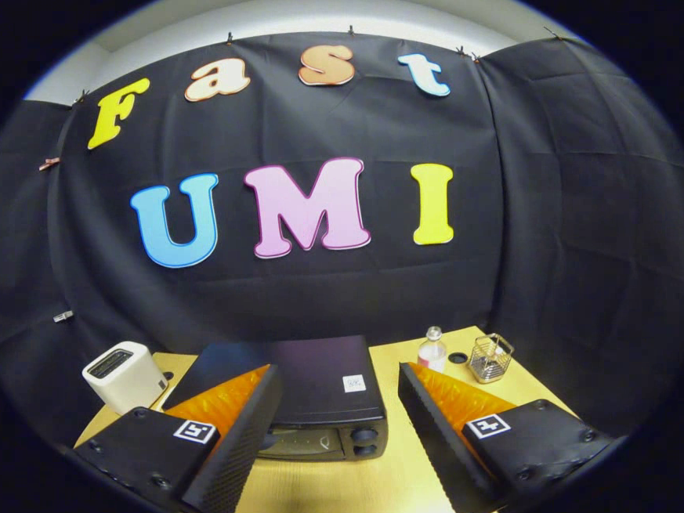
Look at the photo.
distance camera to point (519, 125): 69.4 cm
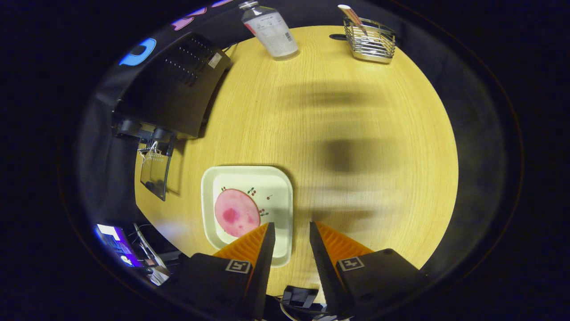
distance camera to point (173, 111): 16.0 cm
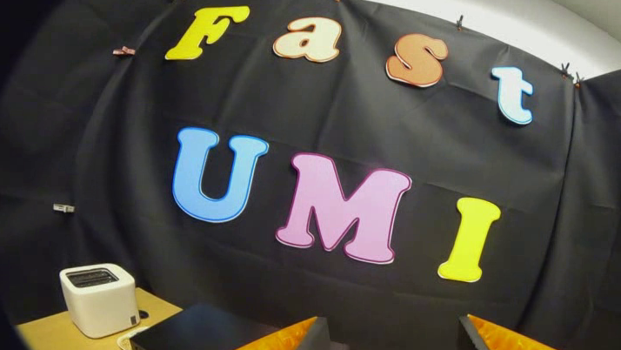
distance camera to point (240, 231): 84.1 cm
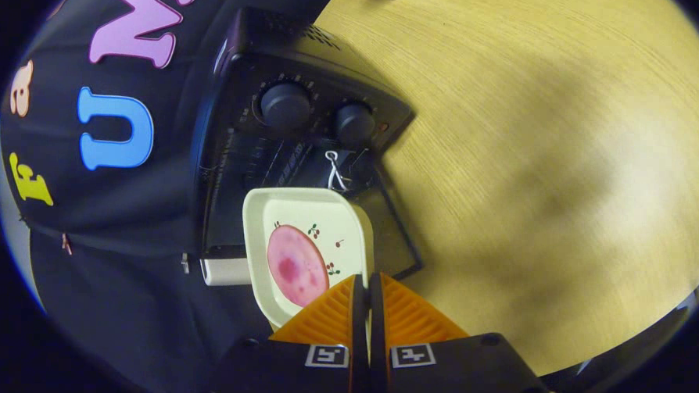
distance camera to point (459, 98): 21.1 cm
